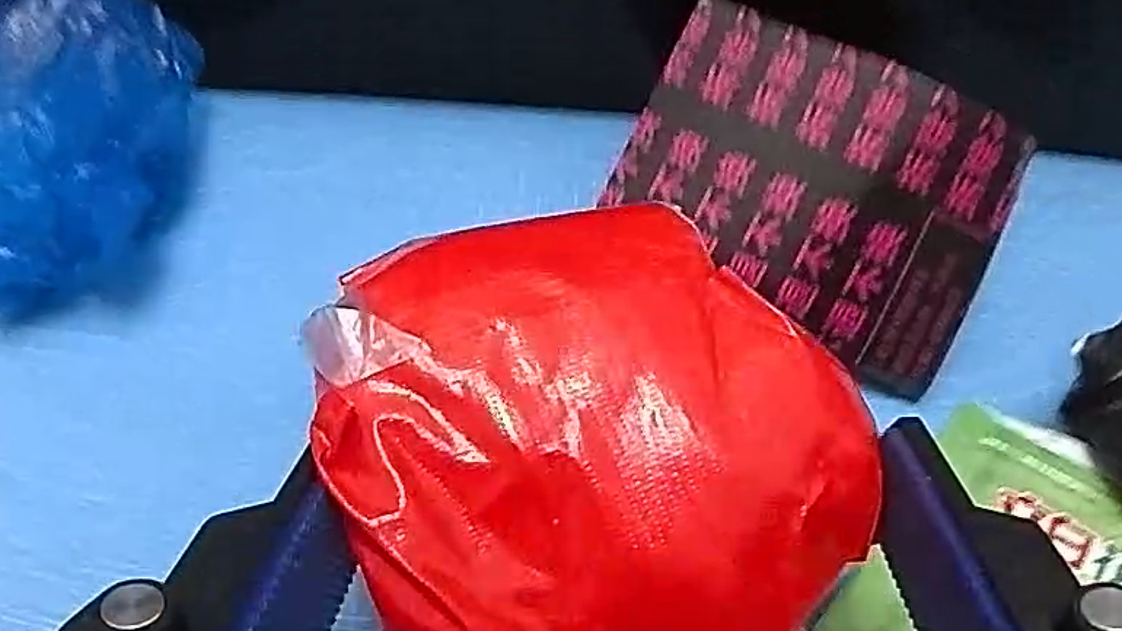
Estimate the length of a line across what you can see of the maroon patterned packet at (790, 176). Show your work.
Physical size ≈ 7.5 cm
Opposite edges: (647, 104), (982, 272)
Size in pixels = √((982 - 647)² + (272 - 104)²) = 375 px
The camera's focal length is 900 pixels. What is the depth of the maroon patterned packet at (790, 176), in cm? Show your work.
Distance = focal length × physical size / size in pixels = 900 × 7.5 / 375 = 18.0 cm
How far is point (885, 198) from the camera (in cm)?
16.5
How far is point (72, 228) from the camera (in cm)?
15.2
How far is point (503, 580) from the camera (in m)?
0.09
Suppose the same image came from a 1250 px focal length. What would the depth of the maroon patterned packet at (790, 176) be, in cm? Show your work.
Distance = focal length × physical size / size in pixels = 1250 × 7.5 / 375 = 25.0 cm
